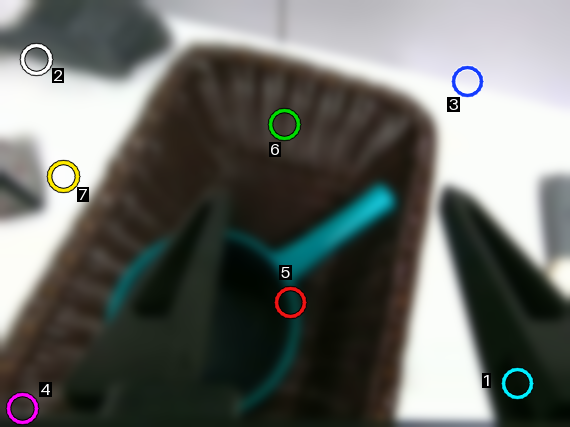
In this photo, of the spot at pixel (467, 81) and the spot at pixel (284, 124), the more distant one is the spot at pixel (467, 81).
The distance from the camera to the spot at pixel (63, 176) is 15 inches.
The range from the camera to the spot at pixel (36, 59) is 17 inches.
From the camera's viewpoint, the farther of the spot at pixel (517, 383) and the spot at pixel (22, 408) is the spot at pixel (22, 408).
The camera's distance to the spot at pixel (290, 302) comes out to 10 inches.
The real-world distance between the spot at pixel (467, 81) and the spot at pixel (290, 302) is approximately 13 inches.
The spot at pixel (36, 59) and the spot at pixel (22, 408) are 15 inches apart.
